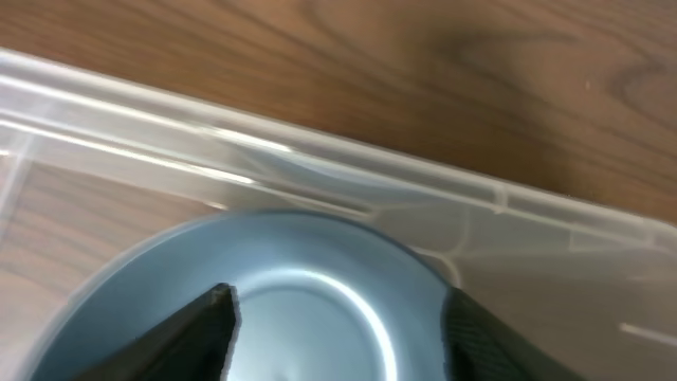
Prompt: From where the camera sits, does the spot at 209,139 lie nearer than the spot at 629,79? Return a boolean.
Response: true

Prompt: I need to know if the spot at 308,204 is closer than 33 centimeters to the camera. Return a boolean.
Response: true

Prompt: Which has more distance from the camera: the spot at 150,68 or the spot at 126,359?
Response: spot at 150,68

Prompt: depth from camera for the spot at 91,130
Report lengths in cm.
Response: 21.3

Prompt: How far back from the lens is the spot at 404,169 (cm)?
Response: 23.1

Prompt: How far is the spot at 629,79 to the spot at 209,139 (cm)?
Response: 31.1

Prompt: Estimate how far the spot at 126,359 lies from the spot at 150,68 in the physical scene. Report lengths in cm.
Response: 21.1

